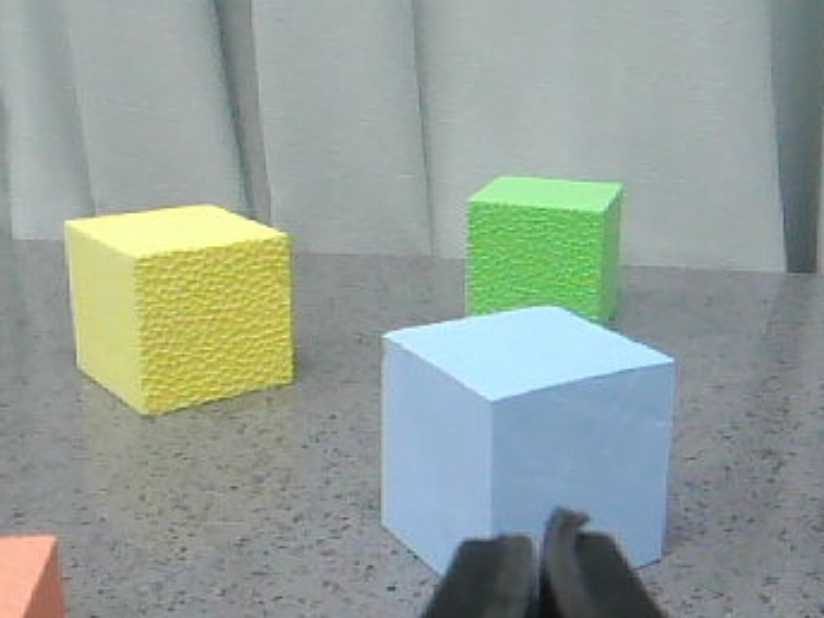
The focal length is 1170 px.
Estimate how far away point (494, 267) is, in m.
0.51
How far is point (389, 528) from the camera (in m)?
0.34
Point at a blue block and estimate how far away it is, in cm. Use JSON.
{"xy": [523, 415], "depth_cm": 29.2}
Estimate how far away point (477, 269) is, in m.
0.52
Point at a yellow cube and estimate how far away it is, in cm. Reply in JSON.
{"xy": [183, 291], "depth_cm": 41.6}
